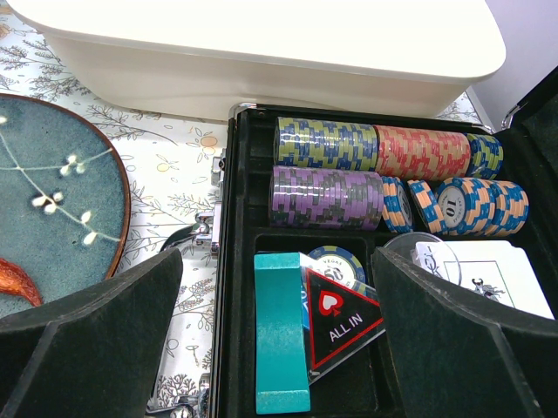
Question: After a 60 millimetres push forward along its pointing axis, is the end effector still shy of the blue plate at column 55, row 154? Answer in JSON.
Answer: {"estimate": true}

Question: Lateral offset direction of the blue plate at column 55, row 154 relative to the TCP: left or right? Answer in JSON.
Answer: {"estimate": "left"}

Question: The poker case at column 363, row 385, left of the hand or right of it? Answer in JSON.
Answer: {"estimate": "right"}

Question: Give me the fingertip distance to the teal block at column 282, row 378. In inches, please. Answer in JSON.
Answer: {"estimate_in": 2.3}

